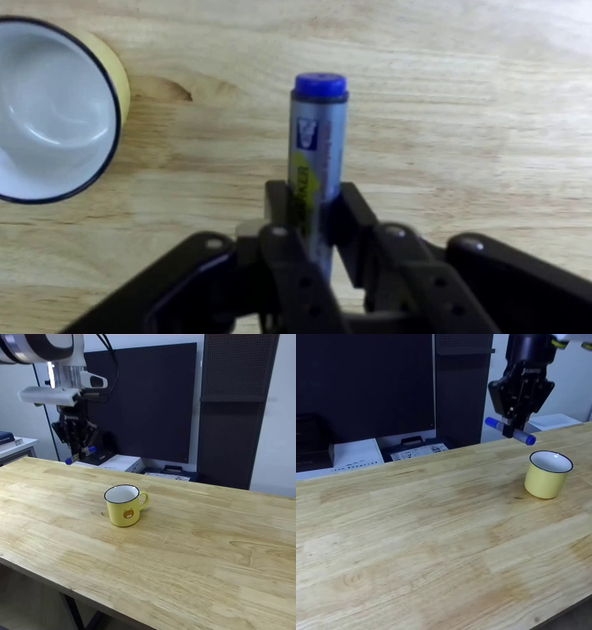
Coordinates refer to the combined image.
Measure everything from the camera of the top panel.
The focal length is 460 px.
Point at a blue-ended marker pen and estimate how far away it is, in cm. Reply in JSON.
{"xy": [317, 168], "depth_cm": 15.4}
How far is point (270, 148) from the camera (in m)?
0.340
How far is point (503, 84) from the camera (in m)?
0.338
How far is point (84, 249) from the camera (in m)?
0.354
